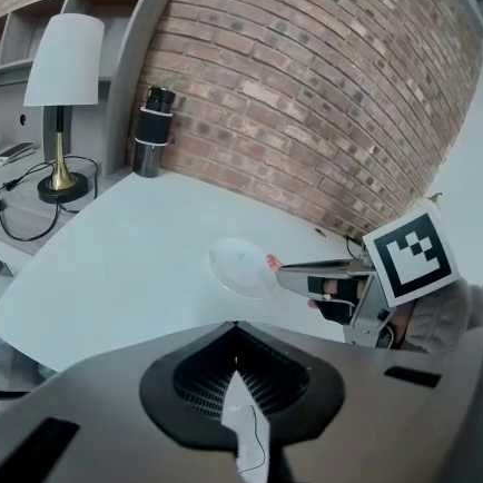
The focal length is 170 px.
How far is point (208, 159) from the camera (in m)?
0.529
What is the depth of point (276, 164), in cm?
54.5
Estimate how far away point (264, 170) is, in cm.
55.9
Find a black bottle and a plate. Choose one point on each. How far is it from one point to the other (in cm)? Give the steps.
Black bottle: at (150, 134), depth ≈ 36.4 cm
Plate: at (243, 266), depth ≈ 31.8 cm
Offset in the image plane ≈ 40.2 cm
Depth offset = 36.4 - 31.8 = 4.6 cm
Total distance = √(offset in the image plane² + depth offset²) = √(40.2² + 4.6²) = 40.5 cm
